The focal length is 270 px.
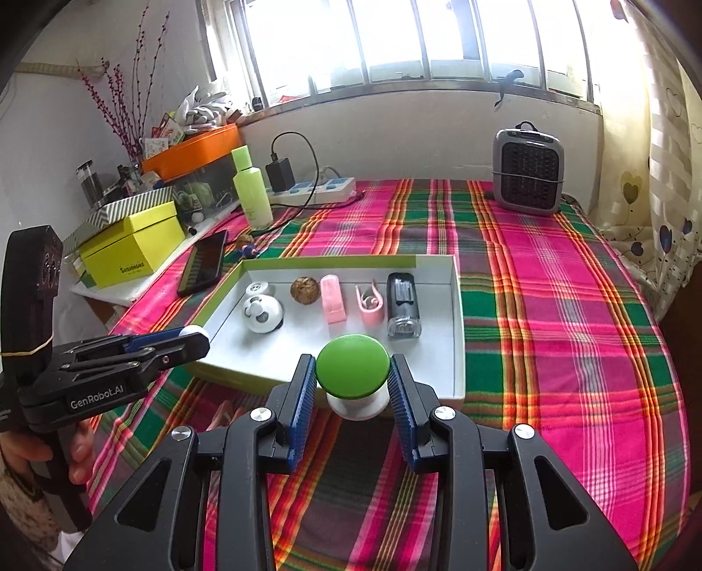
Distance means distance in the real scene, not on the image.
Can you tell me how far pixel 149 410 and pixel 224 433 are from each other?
0.718 feet

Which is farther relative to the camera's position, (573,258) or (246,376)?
(573,258)

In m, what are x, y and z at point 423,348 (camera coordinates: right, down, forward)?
(0.060, 0.043, 0.209)

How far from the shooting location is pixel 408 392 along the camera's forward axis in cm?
9.0

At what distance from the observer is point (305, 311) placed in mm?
268

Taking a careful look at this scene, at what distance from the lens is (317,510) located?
12.8 centimetres

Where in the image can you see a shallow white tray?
[456, 308]

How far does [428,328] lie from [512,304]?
0.09 m

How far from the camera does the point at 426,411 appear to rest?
8.1 cm

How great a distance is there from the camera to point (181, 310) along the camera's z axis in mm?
319

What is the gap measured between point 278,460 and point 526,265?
1.004 ft

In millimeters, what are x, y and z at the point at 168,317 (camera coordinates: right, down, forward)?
(-250, 31, 313)

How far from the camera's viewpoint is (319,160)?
24.74 inches

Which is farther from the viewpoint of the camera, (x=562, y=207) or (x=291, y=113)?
(x=291, y=113)

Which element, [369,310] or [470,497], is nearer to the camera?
[470,497]

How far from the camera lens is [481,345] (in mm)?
199

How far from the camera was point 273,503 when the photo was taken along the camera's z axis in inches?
5.27

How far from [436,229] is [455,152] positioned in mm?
314
